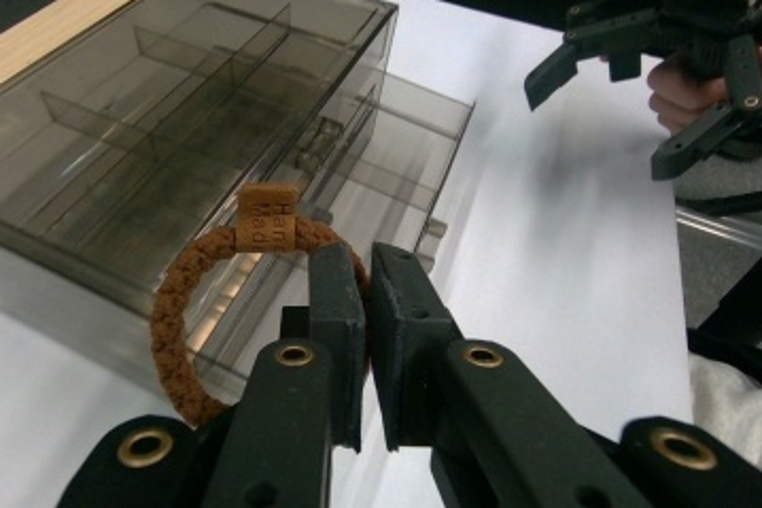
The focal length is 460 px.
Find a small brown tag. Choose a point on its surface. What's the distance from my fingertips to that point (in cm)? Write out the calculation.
Where the fingertips would meet: at (357, 283), depth ≈ 11.4 cm
Small brown tag: at (266, 198), depth ≈ 10.0 cm
Forward = object depth - fingertip depth = 10.0 - 11.4 = -1.4 cm
Right of the fingertips ≈ -2.1 cm
Down from the fingertips ≈ -1.9 cm
Straight-line distance = √(forward² + right² + down²) = √((-1.4)² + (-2.1)² + (-1.9)²) = 3.2 cm
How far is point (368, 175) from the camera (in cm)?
33.5
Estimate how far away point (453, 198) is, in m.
0.33
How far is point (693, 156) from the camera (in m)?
0.23
